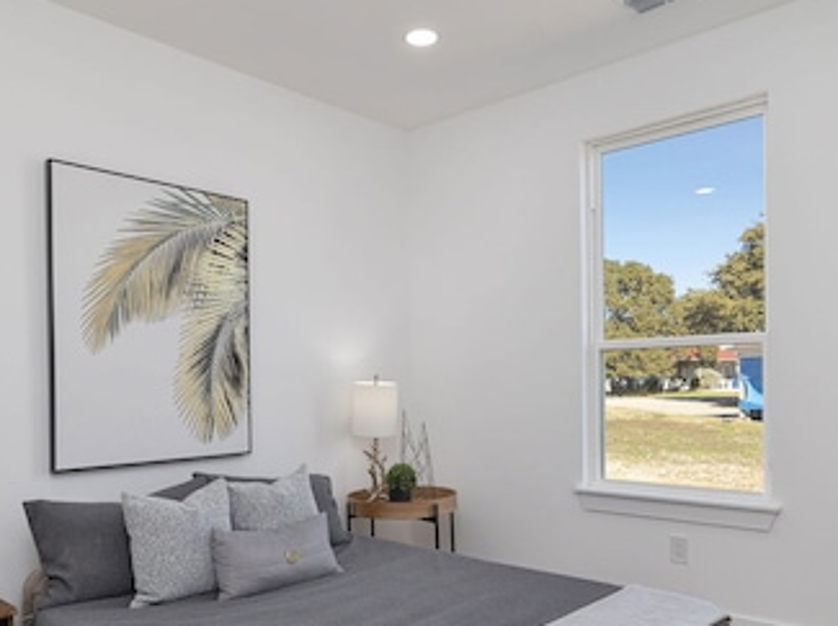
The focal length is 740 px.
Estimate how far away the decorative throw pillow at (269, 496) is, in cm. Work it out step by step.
Edge pixels: (230, 509), (314, 494)
Real span ≈ 36.6 cm
Span in the image = √((314 - 230)² + (509 - 494)²) = 85 px
Distance = focal length × real span / span in the image = 740 × 36.6 / 85 = 318.6 cm
